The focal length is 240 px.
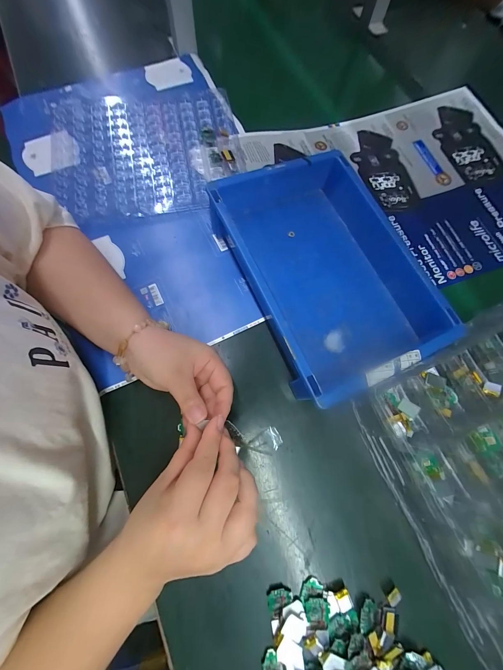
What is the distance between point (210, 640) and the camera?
245 mm

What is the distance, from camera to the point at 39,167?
1.282ft

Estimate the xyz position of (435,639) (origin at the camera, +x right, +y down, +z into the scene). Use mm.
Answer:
(189, 313, 250)

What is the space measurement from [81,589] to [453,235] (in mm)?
650

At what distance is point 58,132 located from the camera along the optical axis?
0.396m

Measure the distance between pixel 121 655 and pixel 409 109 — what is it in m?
1.287

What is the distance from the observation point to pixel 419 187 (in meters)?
0.450

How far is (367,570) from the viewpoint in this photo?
0.261 m

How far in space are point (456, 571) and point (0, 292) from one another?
485 millimetres

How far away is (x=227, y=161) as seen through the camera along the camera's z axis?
0.381m

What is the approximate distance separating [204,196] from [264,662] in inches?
21.79

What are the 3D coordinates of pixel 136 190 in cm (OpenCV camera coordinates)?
(-17.8, -22.3, 37.6)

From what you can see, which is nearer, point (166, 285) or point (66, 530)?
point (66, 530)

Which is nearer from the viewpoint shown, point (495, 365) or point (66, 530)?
point (66, 530)

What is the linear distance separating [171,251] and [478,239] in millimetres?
510

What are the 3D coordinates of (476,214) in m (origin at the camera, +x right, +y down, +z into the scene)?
(0.397, -0.213, 0.431)

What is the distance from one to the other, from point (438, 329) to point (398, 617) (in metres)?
0.315

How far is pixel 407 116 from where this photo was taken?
50.0cm

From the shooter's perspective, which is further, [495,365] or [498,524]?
[495,365]

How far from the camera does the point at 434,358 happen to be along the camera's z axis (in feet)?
0.885

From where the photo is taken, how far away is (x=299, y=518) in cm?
27.1

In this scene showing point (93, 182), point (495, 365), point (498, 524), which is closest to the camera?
point (498, 524)

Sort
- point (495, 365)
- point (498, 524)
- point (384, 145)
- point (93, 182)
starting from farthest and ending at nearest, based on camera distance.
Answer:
point (384, 145) > point (93, 182) > point (495, 365) > point (498, 524)
